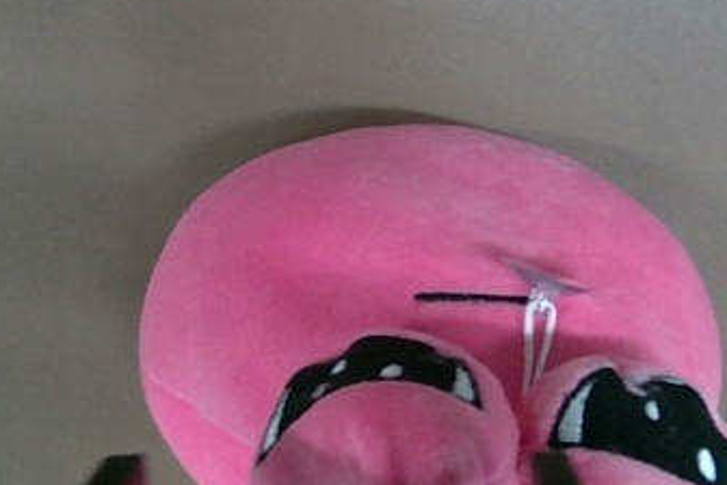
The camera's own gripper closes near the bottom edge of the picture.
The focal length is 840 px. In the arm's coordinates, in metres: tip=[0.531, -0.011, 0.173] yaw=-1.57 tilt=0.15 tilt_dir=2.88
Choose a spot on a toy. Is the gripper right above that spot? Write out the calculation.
Toy: at (399, 310)
Where the gripper would land: (337, 483)
Error right in the image ≈ 0.011 m
Error up in the image ≈ 0.017 m
Image right, in the arm's axes = (cos(yaw), sin(yaw)) = (cos(-1.57), sin(-1.57)) = (0.001, -1.000)
Image up, in the arm's axes = (-sin(yaw), cos(yaw)) = (1.000, 0.001)
Move = error right * image right + error up * image up = 0.011 * (0.001, -1.000) + 0.017 * (1.000, 0.001) = (0.017, -0.011) m
Goal = tip + move = (0.531, -0.011) + (0.017, -0.011) = (0.548, -0.022) m
Distance to move = sqrt(0.017^2 + (-0.011)^2) = 0.02025 m
Lined up (within 0.02 m)? 0.02025 >= 0.02, so no
